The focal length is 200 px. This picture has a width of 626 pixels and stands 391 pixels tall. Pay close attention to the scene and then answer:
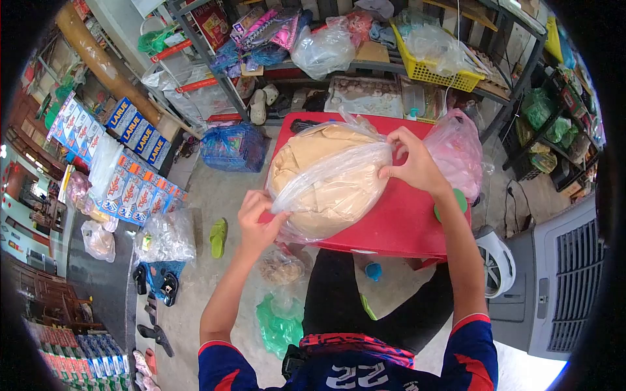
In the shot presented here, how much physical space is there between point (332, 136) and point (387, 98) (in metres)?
0.858

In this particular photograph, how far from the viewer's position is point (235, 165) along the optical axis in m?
1.040

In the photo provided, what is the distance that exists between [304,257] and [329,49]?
942 mm

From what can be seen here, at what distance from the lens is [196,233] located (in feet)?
3.579

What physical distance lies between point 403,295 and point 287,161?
2.866 ft

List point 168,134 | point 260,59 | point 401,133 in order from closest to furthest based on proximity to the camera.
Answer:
point 401,133
point 260,59
point 168,134

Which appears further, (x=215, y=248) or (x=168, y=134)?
(x=168, y=134)

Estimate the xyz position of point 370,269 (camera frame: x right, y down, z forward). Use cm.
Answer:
(30.1, 34.0, 85.4)

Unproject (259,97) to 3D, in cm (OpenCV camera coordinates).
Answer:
(-28.9, -61.2, 111.9)

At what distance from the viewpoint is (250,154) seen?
3.524 feet

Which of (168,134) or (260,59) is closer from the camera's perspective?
(260,59)

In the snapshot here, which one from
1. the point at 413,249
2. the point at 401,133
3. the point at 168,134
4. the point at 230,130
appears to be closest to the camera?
the point at 401,133

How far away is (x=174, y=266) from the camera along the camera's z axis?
3.432ft

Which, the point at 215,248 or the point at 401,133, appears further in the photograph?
the point at 215,248

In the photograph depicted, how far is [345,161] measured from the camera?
33.6 centimetres

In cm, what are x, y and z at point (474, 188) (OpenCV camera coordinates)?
(48.9, -2.4, 43.1)

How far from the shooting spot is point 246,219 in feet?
1.179

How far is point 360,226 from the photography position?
492 millimetres

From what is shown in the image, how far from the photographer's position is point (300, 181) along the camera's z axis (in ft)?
1.132

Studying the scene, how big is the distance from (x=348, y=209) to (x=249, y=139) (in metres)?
0.883

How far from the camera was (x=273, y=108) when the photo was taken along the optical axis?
1127 mm

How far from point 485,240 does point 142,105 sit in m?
2.163

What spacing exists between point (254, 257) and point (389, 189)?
360 millimetres
